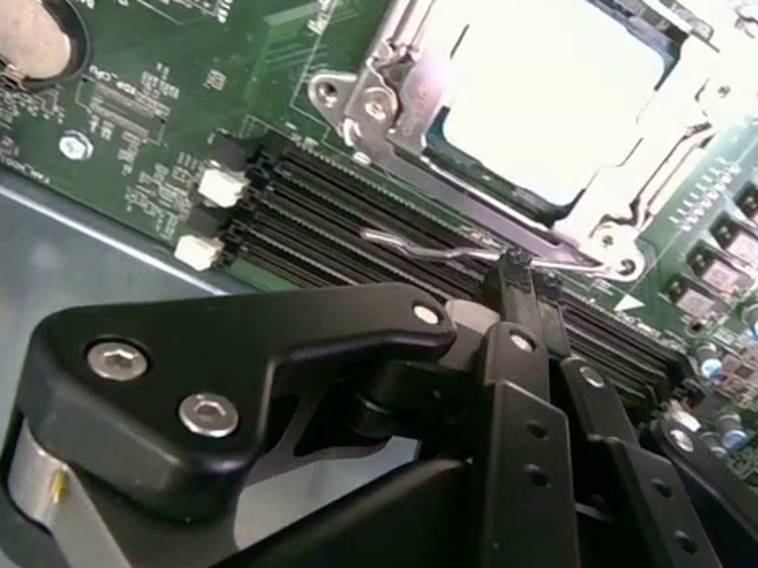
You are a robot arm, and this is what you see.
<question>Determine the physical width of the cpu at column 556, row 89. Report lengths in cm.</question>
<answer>About 4.5 centimeters.</answer>
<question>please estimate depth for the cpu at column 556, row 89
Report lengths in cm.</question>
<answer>About 15.1 centimeters.</answer>
